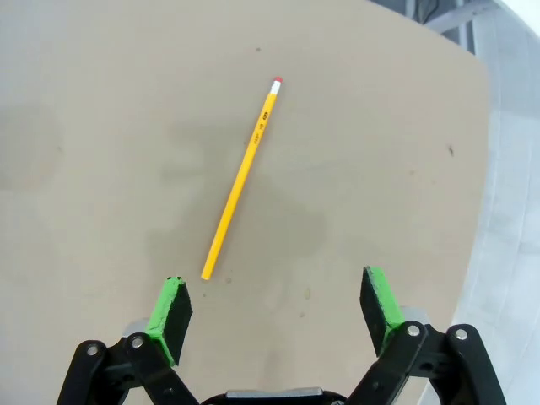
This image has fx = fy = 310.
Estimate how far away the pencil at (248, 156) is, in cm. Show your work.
True size ≈ 19.0 cm
Endpoints: (204, 279), (278, 77)
Size in pixels = √((278 - 204)² + (279 - 77)²) = 215 px
Distance from the camera = focal length · true size / size in pixels = 310 · 19.0 / 215 = 27.4 cm
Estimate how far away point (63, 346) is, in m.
0.237
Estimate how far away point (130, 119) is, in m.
0.232
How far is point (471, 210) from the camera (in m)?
0.330
